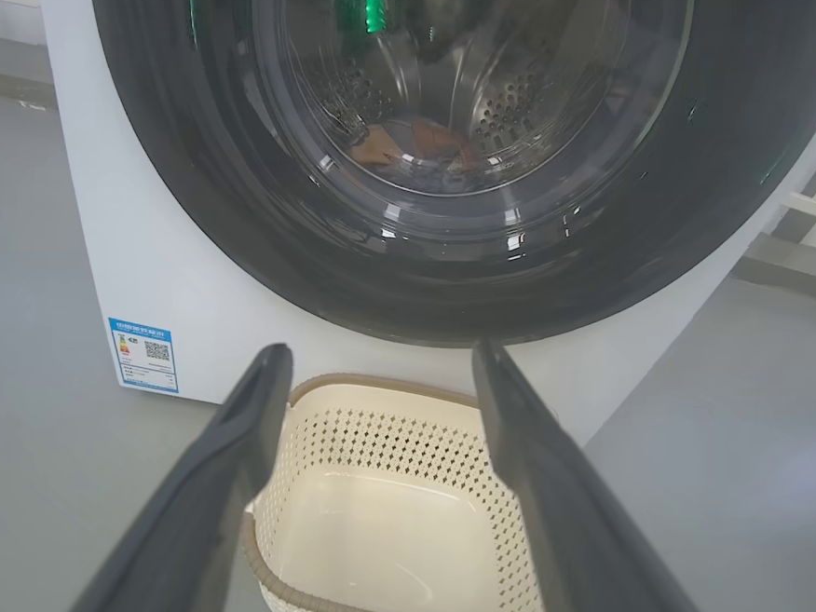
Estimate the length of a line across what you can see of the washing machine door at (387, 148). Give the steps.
Actual size ≈ 45.0 cm
Opposite edges: (143, 148), (802, 148)
Size in pixels = 802 - 143 = 659 px
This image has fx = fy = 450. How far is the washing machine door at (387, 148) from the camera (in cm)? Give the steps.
Distance from the camera = focal length * actual size / size in pixels = 450 * 45.0 / 659 = 30.7 cm
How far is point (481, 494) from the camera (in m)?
0.527
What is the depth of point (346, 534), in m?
0.474
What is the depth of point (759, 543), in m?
0.566
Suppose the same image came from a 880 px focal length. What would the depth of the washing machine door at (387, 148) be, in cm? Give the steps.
Distance from the camera = focal length * actual size / size in pixels = 880 * 45.0 / 659 = 60.1 cm
